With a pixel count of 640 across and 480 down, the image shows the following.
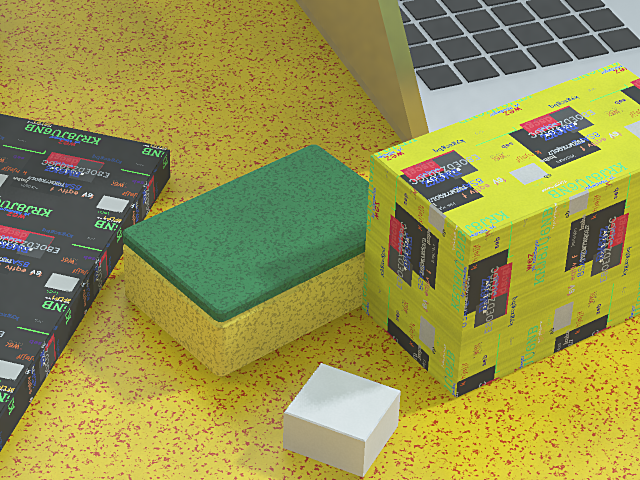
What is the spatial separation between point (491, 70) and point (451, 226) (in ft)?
0.698

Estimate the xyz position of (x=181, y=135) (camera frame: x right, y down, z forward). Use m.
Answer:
(-0.062, -0.047, 0.887)

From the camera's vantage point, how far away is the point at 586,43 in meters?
0.933

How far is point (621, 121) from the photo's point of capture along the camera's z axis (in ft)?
2.522

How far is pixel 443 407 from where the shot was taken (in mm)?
751

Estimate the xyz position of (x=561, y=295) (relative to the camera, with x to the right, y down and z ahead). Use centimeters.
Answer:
(9.2, 2.1, 75.8)

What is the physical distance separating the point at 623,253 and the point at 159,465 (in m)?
0.197

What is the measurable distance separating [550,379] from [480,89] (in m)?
0.184

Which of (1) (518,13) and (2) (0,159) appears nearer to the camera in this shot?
(2) (0,159)

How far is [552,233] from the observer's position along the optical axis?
2.406ft

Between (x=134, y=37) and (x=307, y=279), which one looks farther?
(x=134, y=37)

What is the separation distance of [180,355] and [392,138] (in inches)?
6.83

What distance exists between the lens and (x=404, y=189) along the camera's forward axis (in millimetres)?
735

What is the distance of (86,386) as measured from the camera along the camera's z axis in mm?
755

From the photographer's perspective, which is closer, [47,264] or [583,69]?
[47,264]

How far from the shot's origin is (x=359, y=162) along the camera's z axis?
0.875 m

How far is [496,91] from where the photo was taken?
2.956 feet
